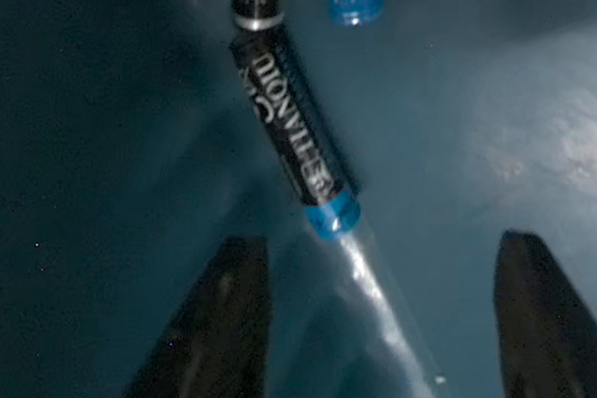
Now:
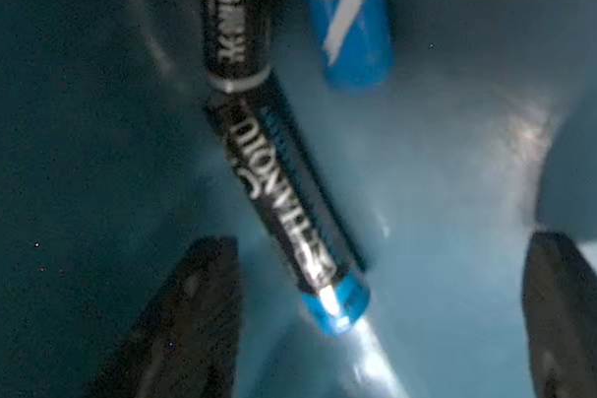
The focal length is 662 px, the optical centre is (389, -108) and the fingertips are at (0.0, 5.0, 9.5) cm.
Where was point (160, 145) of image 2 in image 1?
[191, 81]
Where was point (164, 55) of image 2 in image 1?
[200, 2]
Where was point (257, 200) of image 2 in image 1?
[270, 124]
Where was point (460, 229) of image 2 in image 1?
[432, 146]
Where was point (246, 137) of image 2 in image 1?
[264, 69]
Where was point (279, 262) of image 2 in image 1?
[287, 180]
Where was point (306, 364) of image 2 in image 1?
[305, 273]
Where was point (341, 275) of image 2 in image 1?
[337, 189]
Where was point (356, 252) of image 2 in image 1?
[349, 174]
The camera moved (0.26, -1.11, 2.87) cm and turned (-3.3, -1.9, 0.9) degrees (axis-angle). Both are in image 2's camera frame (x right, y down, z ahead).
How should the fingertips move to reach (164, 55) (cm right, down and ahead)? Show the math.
Same point in image 1: (200, 2)
Lens distortion: small
Without the rotation = (200, 2) rotated by (3.3, 1.9, -0.9) degrees = (226, -35)
Shift in y = -35 − 55 = -90 px
Pixels from centre = -35 − (-108) = 73 px
Depth = (focal length × move down − pixels from centre × move ahead) / shift = (662 × (-1.11) − 73 × 2.87) / (-90) = (-734.82 − 209.51) / (-90) = -944.33 / (-90) = 10.5 cm
Right of the camera ≈ -3.6 cm
Down from the camera ≈ 2.4 cm
Offset = (right, down, depth) − fingertips = (-3.6, 2.4, 10.5) − (0.0, 5.0, 9.5) = (-3.6, -2.6, 1.0) cm
Would the fingertips close on that exact spot? no
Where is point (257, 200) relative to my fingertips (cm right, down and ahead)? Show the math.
Same point in image 1: (270, 124)
Lens distortion: small
Without the rotation = (270, 124) rotated by (3.3, 1.9, -0.9) degrees = (298, 83)
Shift in y = 83 − 200 = -117 px
Pixels from centre = 83 − (-108) = 191 px
Depth = (focal length × move down − pixels from centre × move ahead) / shift = (662 × (-1.11) − 191 × 2.87) / (-117) = (-734.82 − 548.17) / (-117) = -1282.99 / (-117) = 11.0 cm
Right of the camera ≈ -2.2 cm
Down from the camera ≈ 4.7 cm
Offset = (right, down, depth) − fingertips = (-2.2, 4.7, 11.0) − (0.0, 5.0, 9.5) = (-2.2, -0.3, 1.5) cm
Would the fingertips close on that exact spot? maybe
